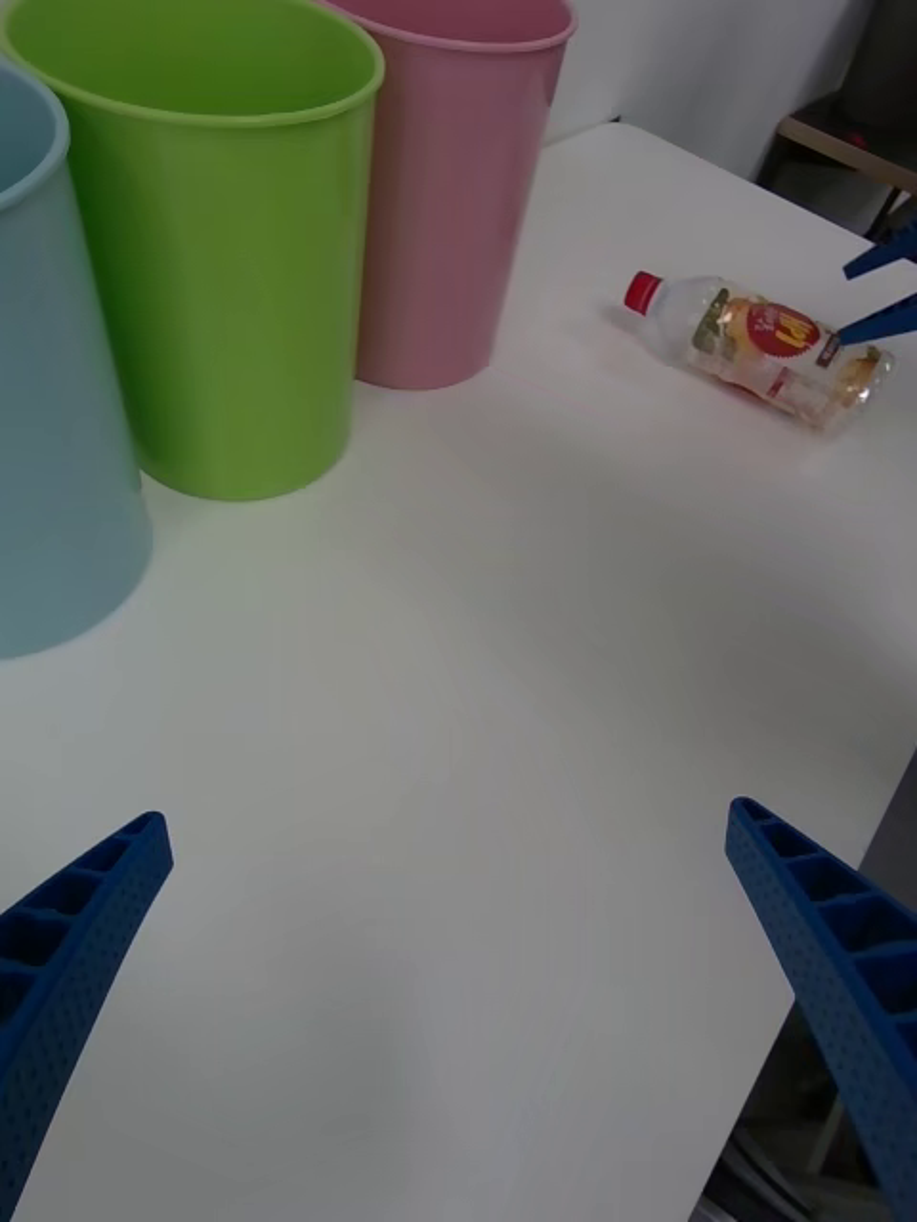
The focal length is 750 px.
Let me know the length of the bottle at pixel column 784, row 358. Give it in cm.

About 19.9 cm.

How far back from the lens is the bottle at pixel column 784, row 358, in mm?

About 559 mm.

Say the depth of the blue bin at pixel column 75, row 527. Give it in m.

About 0.320 m.

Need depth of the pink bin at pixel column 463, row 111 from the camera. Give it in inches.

About 14.9 in.

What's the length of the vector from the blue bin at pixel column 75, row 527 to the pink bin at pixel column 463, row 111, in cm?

About 28.0 cm.

